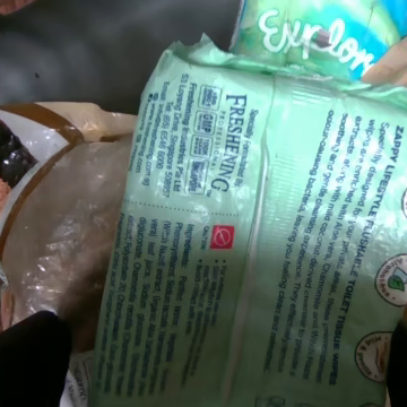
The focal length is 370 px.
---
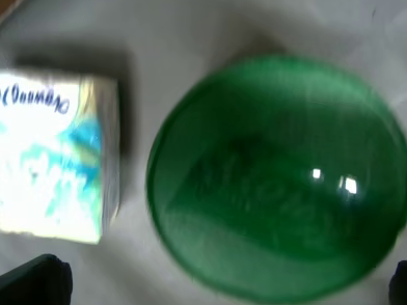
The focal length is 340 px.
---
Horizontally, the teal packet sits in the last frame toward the left.
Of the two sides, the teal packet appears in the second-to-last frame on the right.
